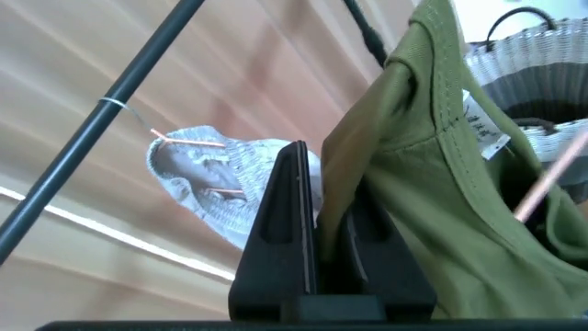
Prompt: Less than 80 inches between the lens and point [544, 40]?
[A] No
[B] Yes
Response: B

Prompt: How far apart are point [205, 279] and point [95, 73] in real space, point to point?
[A] 21 inches
[B] 37 inches
Response: A

Prompt: Find how much deeper point [205, 279] is than point [205, 31] in this image.
[A] 14 inches
[B] 4 inches
[C] 7 inches
[D] 2 inches
Response: C

Prompt: Please tell me the depth of point [50, 243] as seen from the camera.
[A] 37 inches
[B] 21 inches
Response: B

Prompt: Along the viewing direction, how far away is point [95, 73]?
[A] 10 inches
[B] 20 inches
Response: B

Prompt: Can you tell how far point [52, 59] is from the camera?
[A] 27 inches
[B] 18 inches
[C] 58 inches
[D] 40 inches
Response: B

Prompt: How far does the camera sit from point [48, 229]?
[A] 40 inches
[B] 20 inches
Response: B

